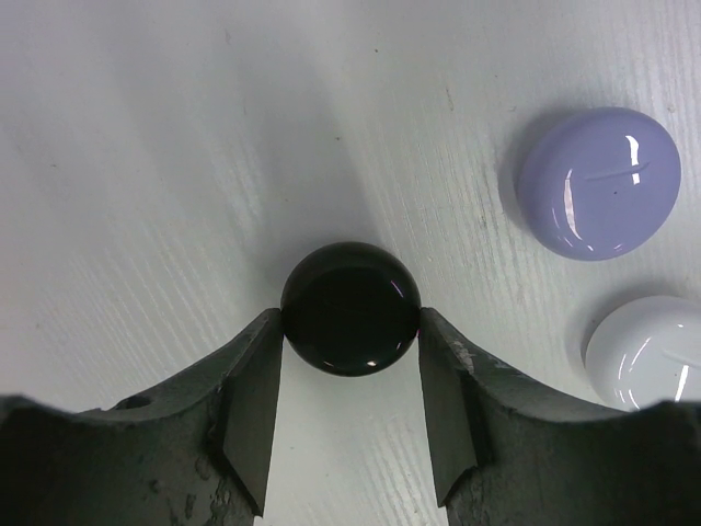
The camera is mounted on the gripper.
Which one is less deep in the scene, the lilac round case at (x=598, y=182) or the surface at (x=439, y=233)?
The closer one is the lilac round case at (x=598, y=182).
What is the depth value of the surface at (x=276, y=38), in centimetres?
Somewhere near 13.3 centimetres.
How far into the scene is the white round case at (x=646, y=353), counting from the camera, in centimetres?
That's 15.0 centimetres.
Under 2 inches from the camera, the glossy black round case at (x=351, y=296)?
no
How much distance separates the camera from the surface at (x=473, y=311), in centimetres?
It's 16.3 centimetres away.
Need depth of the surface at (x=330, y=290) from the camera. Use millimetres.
The depth is 130 millimetres.
